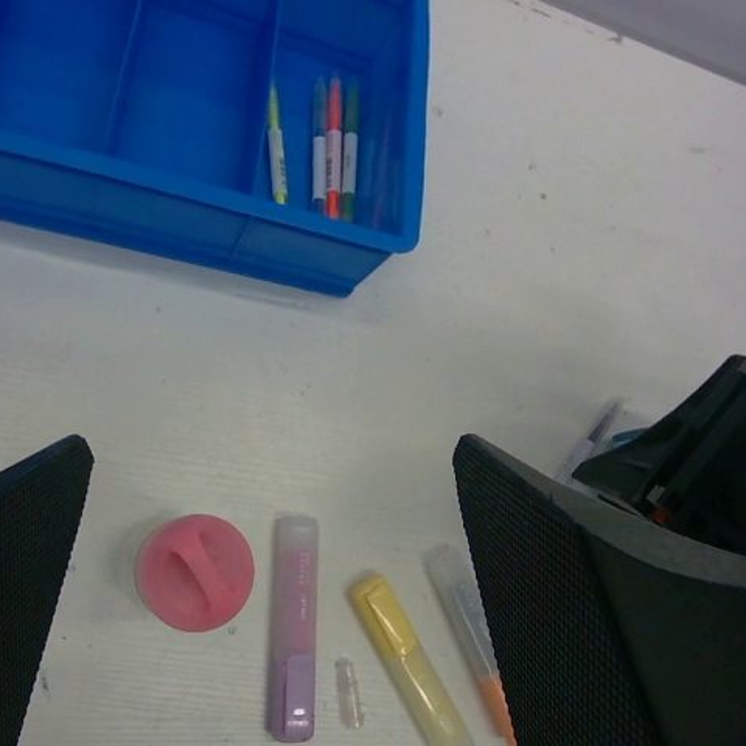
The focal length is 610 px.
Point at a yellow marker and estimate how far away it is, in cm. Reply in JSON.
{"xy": [373, 599], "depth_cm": 34.6}
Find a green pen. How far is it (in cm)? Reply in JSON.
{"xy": [348, 174], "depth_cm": 41.6}
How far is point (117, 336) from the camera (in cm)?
35.3
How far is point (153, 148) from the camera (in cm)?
38.5
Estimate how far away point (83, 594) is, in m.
0.314
